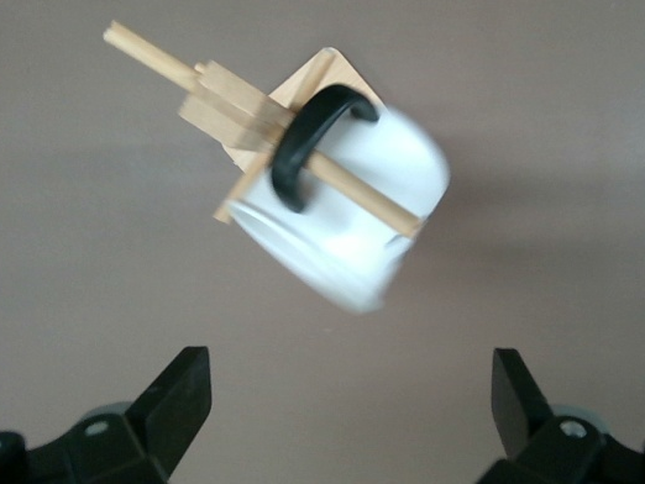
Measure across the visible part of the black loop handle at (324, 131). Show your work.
Actual span: about 5.6 cm
Opposite edges: (275, 190), (358, 91)
Span in the image = sqrt((358 - 275)^2 + (190 - 91)^2) = 129 px
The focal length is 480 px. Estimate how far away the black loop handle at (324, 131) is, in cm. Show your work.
Distance from the camera = focal length * actual span / span in the image = 480 * 5.6 / 129 = 20.8 cm
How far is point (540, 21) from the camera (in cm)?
51.4
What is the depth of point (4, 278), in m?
0.524
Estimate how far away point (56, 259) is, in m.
0.523
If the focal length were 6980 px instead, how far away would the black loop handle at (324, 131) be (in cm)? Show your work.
Distance from the camera = focal length * actual span / span in the image = 6980 * 5.6 / 129 = 303.0 cm
